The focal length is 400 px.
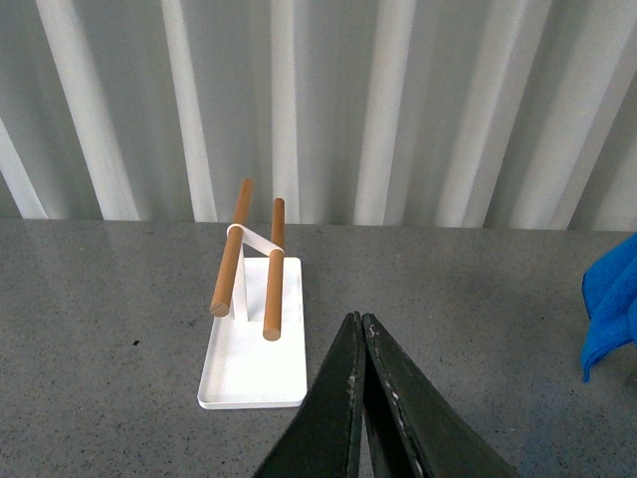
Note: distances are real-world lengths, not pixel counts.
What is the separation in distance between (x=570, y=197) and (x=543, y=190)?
59mm

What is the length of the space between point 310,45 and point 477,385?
0.48 metres

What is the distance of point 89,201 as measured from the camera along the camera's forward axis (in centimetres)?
72.1

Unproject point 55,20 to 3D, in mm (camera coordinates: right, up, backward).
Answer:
(-345, 295, -517)

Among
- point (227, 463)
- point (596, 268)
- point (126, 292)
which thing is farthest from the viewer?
point (126, 292)

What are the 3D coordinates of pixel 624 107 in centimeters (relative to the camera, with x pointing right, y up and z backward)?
(49.8, 22.4, -63.9)

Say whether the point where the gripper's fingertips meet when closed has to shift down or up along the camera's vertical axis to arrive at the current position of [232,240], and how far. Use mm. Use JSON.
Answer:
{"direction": "up", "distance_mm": 26}

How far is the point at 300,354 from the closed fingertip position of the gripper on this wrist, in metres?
0.35

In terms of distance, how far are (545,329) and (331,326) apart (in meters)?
0.27

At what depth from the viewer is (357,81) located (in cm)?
60.1

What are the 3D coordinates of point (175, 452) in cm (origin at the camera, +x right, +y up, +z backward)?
(-12.5, -18.2, -34.6)

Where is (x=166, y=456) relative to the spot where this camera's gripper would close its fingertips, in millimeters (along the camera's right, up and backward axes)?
(-141, -163, -242)

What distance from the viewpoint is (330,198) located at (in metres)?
0.71

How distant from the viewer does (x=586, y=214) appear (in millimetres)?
751

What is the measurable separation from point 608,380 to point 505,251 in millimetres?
263

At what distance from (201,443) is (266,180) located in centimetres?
44.9

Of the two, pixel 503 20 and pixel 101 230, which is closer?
pixel 503 20

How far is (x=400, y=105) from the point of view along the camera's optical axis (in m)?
0.59

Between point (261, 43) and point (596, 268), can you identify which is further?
point (261, 43)

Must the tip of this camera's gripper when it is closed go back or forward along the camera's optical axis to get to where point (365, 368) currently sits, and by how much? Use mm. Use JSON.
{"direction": "back", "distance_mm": 21}

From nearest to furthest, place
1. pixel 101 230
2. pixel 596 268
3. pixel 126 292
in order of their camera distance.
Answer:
pixel 596 268, pixel 126 292, pixel 101 230

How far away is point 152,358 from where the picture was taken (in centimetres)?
43.4

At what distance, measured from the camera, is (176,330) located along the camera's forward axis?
1.549ft

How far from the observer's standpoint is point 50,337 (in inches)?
17.88

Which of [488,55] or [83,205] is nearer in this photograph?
[488,55]

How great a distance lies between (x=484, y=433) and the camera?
0.38 metres

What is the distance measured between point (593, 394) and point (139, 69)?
2.379ft
